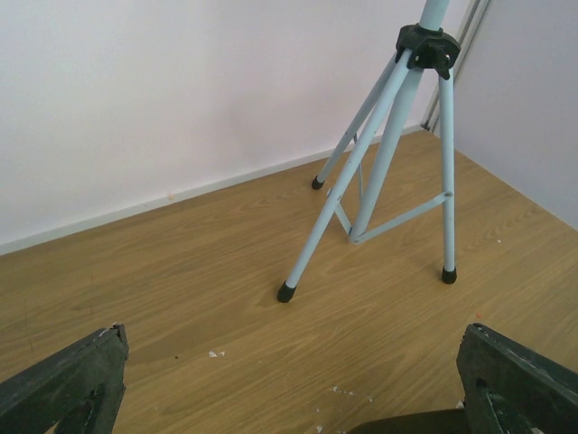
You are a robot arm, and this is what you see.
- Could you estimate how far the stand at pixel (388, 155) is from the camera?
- The distance from the camera to the stand at pixel (388, 155) is 0.412 metres.
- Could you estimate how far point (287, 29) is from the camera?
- The distance from the camera to point (287, 29) is 0.515 metres.
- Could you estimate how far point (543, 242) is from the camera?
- The distance from the camera to point (543, 242) is 0.585 metres.
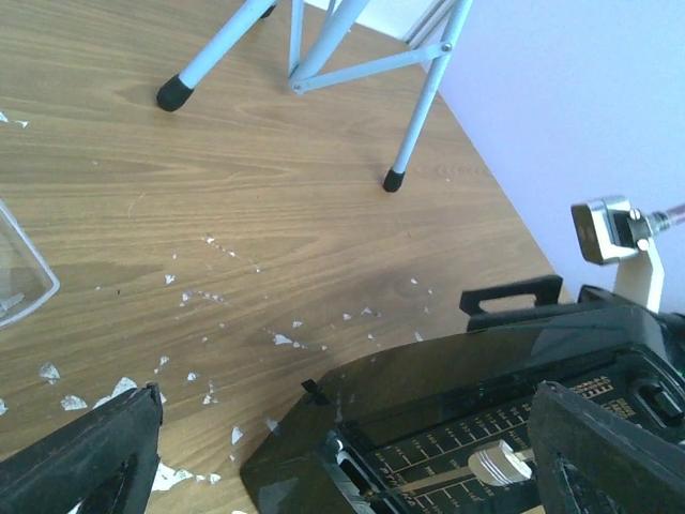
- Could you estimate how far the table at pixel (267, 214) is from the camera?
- The distance from the camera to the table at pixel (267, 214) is 0.340 metres.
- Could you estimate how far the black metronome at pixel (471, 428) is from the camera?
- The distance from the camera to the black metronome at pixel (471, 428) is 0.165 metres.
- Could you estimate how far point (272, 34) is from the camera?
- The distance from the camera to point (272, 34) is 0.490 metres.
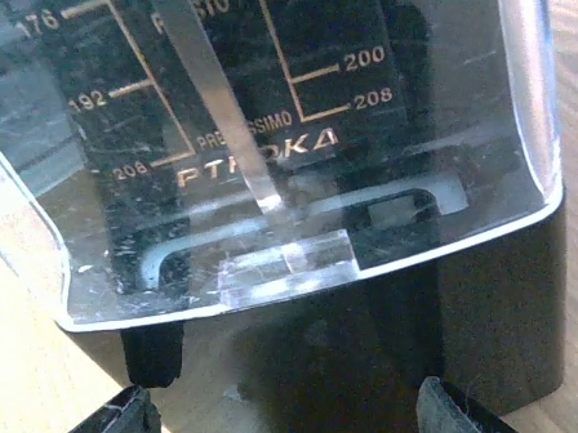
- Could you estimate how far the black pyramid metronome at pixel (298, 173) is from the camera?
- The distance from the camera to the black pyramid metronome at pixel (298, 173) is 0.063 metres.
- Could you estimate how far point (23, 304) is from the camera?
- The distance from the camera to point (23, 304) is 0.171 metres.
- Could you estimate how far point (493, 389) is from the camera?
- The distance from the camera to point (493, 389) is 0.097 metres.
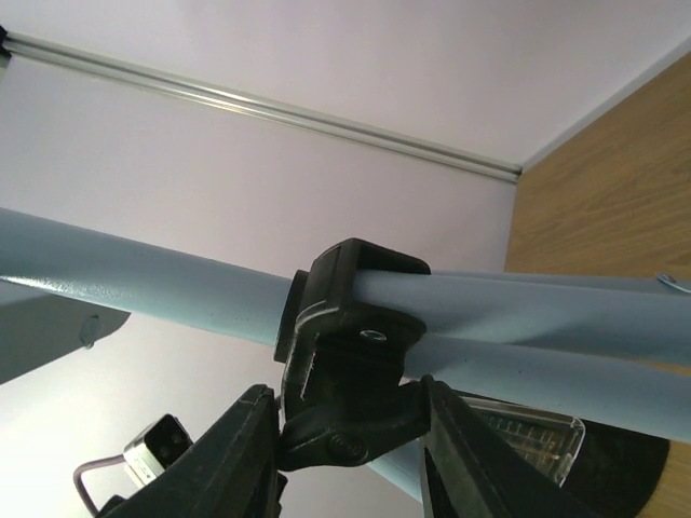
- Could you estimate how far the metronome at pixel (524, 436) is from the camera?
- The distance from the camera to the metronome at pixel (524, 436) is 0.356 metres.
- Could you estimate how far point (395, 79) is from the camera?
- The distance from the camera to point (395, 79) is 0.622 metres.
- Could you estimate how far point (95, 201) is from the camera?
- The distance from the camera to point (95, 201) is 0.722 metres.
